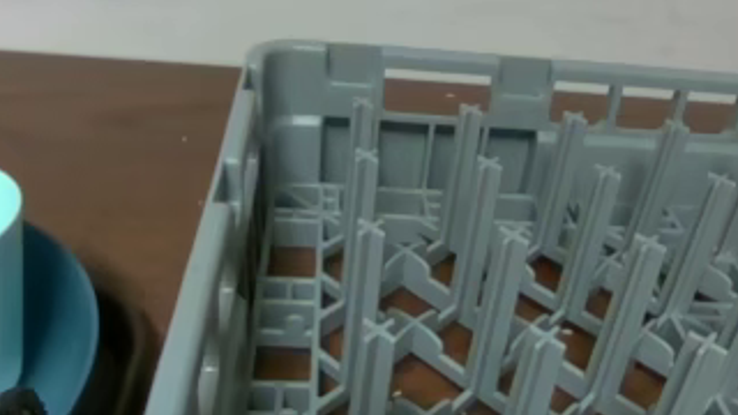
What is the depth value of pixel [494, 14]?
23.5 in.

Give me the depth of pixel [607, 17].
I'd estimate 23.7 in.

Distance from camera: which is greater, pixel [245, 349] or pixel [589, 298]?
Pixel [589, 298] is farther.

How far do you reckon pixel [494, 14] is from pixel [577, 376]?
It comes to 14.0 in.

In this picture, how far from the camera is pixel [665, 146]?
Roughly 15.8 in.

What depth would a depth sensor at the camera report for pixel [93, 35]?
About 23.3 in from the camera.

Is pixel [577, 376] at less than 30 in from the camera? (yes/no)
Yes

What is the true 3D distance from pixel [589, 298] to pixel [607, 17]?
My estimate is 12.1 in.

